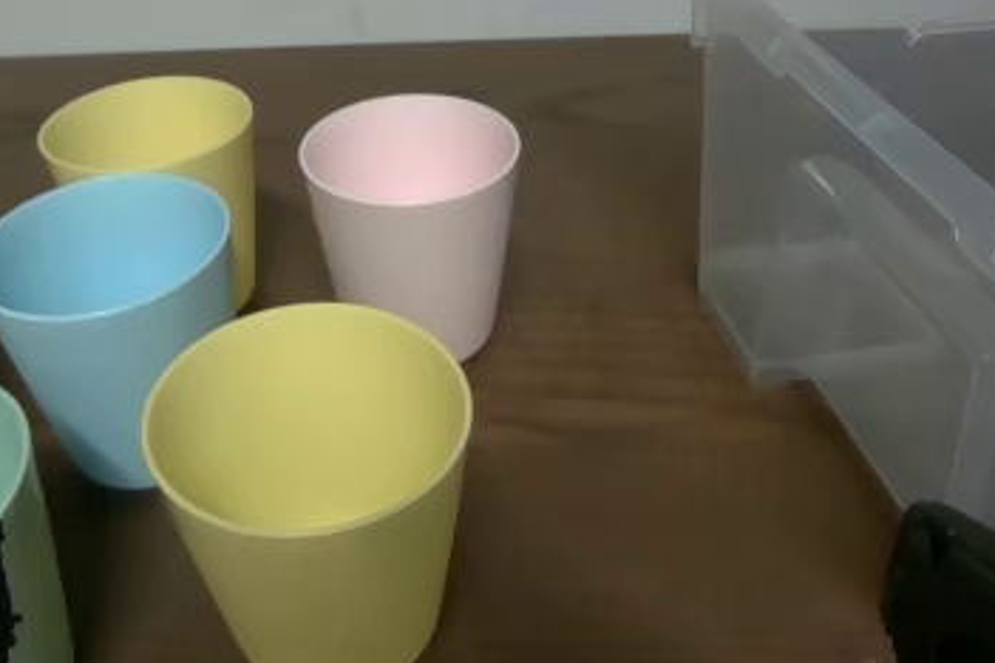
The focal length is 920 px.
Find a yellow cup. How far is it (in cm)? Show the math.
Location: (313, 403)
Opposite edges: (261, 316), (412, 661)
Size in the image = √((412 − 261)² + (661 − 316)²) = 377 px
Real size ≈ 9.9 cm
Distance = focal length × real size ÷ size in the image = 920 × 9.9 ÷ 377 = 24.2 cm
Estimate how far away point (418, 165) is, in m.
0.356
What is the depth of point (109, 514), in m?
0.294
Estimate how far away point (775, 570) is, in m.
0.270
